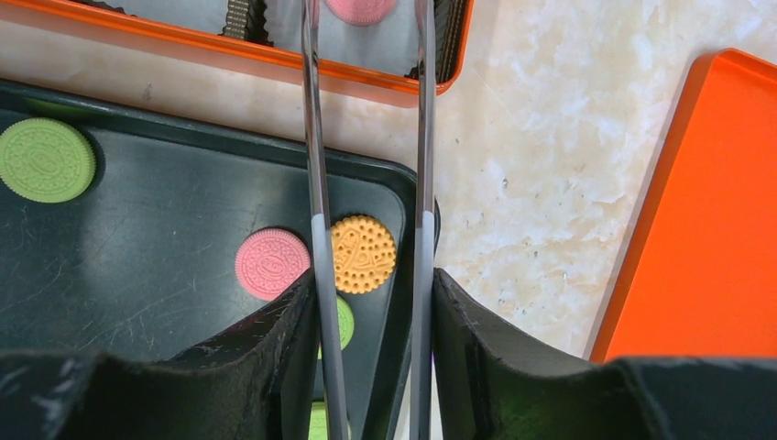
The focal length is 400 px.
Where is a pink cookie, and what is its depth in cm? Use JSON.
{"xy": [273, 257], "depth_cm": 23.9}
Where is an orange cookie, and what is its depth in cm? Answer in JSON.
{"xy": [363, 240], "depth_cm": 24.3}
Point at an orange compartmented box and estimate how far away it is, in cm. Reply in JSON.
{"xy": [692, 307], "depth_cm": 31.1}
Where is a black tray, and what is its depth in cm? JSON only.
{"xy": [120, 284], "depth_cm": 23.1}
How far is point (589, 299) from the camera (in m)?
0.294
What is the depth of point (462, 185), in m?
0.262
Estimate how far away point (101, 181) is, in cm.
22.0
